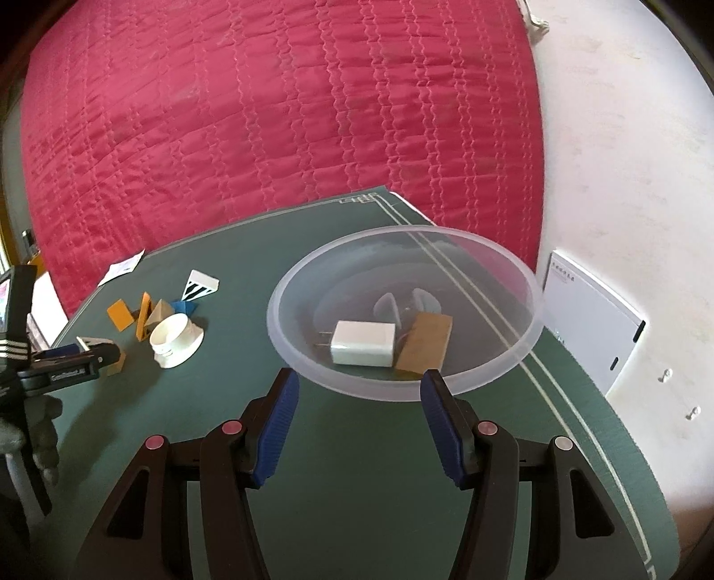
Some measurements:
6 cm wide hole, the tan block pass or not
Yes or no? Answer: Yes
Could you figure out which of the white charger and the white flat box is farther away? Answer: Looks like the white flat box.
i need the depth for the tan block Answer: Approximately 18.1 cm.
